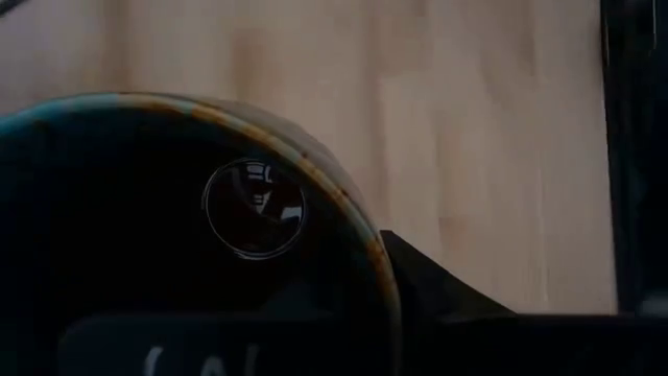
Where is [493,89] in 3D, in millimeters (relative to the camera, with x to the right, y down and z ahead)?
(143, -93, 306)

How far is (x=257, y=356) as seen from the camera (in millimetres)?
35

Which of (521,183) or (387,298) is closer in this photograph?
(387,298)

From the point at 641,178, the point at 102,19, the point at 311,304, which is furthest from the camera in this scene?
the point at 102,19

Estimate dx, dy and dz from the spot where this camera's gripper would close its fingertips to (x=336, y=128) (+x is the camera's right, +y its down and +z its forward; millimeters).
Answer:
(-10, -78, 210)

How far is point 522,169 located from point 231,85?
285mm

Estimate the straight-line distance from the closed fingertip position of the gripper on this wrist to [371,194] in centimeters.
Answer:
21.0

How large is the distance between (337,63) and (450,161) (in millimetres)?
140

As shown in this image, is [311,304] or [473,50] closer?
[311,304]

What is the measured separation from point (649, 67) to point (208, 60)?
391mm

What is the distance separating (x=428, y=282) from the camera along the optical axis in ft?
0.233

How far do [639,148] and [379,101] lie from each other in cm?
23.1

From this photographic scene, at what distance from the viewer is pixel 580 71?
0.299 meters

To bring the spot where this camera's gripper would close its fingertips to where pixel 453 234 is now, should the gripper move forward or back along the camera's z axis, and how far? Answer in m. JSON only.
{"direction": "forward", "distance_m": 0.202}

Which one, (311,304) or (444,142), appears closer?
(311,304)

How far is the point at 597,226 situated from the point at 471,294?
1.024 ft

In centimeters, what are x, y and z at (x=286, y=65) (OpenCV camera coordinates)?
(-4.8, -12.1, 32.4)

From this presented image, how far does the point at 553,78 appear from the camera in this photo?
0.990 ft

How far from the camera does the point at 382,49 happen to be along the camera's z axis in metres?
0.315

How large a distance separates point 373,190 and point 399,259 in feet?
0.766

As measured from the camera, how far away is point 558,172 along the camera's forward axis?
0.993 ft

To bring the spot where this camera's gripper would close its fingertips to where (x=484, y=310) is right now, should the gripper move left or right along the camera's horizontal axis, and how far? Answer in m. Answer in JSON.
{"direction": "right", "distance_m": 0.017}

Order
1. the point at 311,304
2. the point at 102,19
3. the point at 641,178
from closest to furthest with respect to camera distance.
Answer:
the point at 311,304
the point at 641,178
the point at 102,19

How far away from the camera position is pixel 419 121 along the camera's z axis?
1.026 feet

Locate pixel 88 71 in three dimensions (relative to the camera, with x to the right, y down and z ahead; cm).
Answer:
(-25.4, -12.3, 34.2)

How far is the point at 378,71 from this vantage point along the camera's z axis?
316 mm

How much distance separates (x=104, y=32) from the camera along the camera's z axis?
34.1cm
